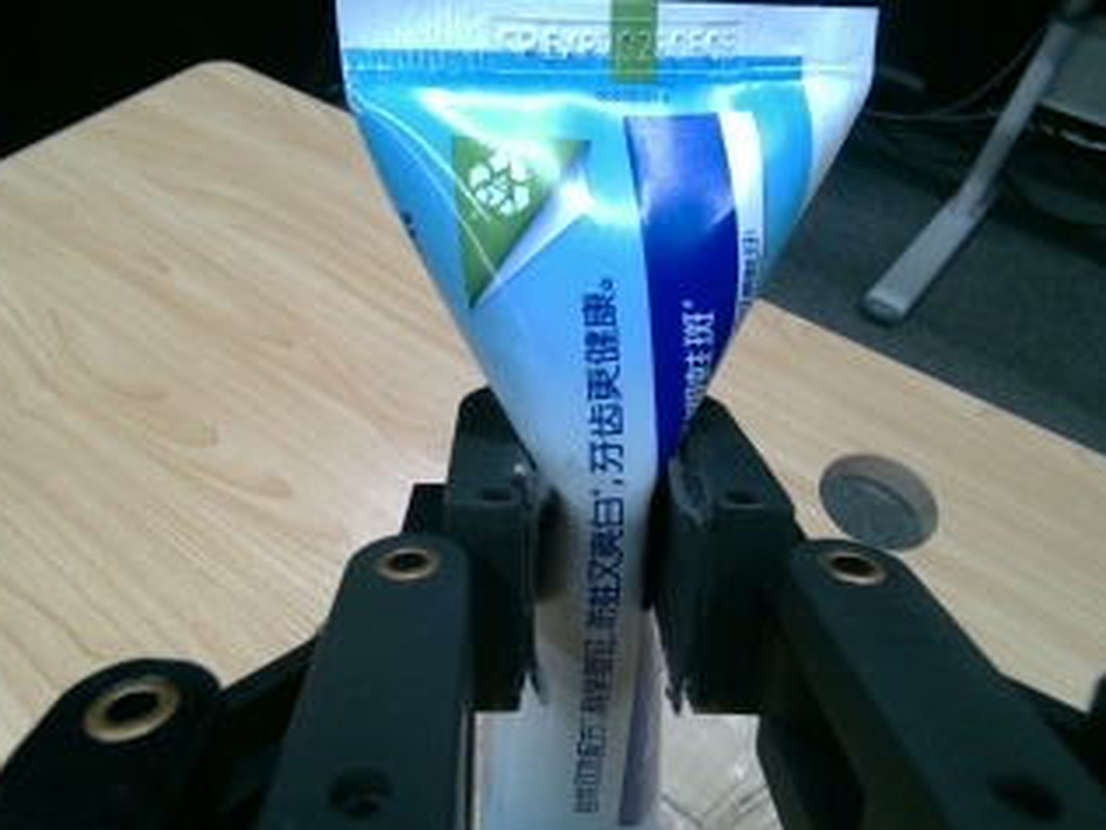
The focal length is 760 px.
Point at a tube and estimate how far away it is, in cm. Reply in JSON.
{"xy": [607, 299], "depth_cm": 7.9}
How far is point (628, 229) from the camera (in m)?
0.077
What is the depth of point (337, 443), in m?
0.348
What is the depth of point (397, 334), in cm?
39.0
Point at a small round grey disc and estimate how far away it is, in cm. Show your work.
Location: (876, 506)
Edge pixels: (820, 500), (932, 500)
Size in the image = 932 - 820 = 112 px
Real size ≈ 4.9 cm
Distance = focal length * real size / size in the image = 760 * 4.9 / 112 = 33.3 cm
